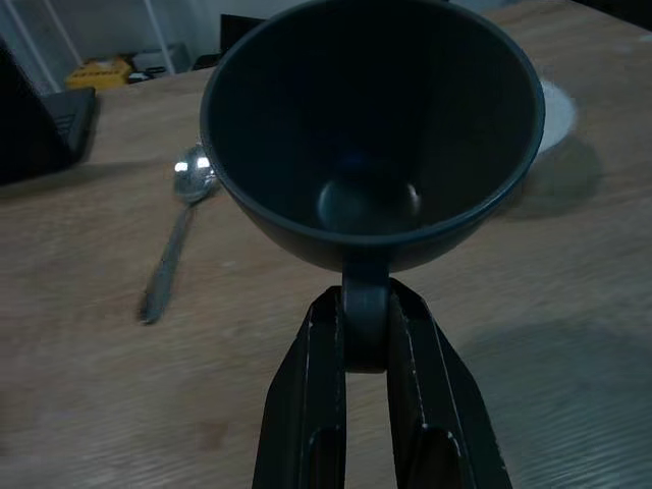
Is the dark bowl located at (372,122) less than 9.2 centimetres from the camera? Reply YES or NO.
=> NO
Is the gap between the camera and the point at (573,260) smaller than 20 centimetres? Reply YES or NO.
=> NO
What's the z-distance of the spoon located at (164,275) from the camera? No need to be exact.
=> 31 centimetres
